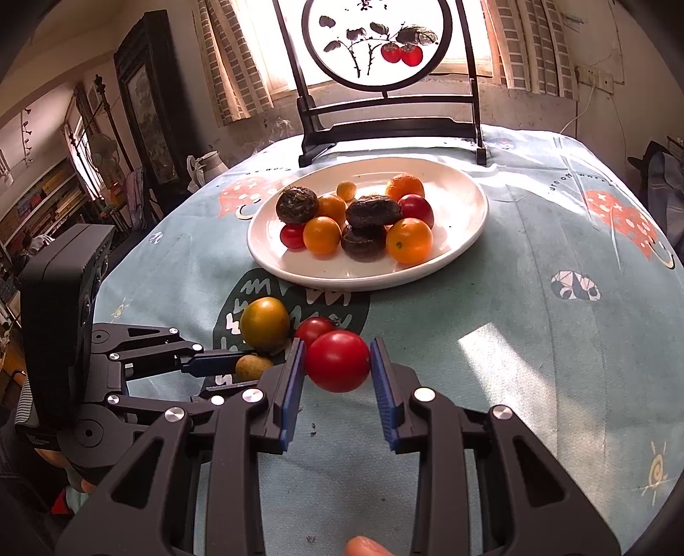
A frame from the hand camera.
(1) how far is it the surface at (221, 113) to the surface at (294, 159)
Answer in centimetres. Number only.
Solution: 86.2
(2) Find the distance between the surface at (191, 170) and the camera. Answer in centimetres. Number only.
Solution: 111.4
(3) Figure out whether the surface at (270, 430) or the surface at (221, 113) is nearer the camera.
Solution: surface at (270, 430)
(4) Next, the distance between the surface at (384, 163) and the surface at (270, 430). Answer in centimetres. Number only.
Solution: 36.0
(5) How far is the surface at (191, 170) away from the surface at (429, 170) in centimetres? Number only.
Solution: 125.9
(6) So which is further, the surface at (294, 159) or the surface at (384, 163)?
Solution: surface at (294, 159)
(7) What is the depth value of the surface at (429, 170) in centimetres? Number only.
Solution: 31.0
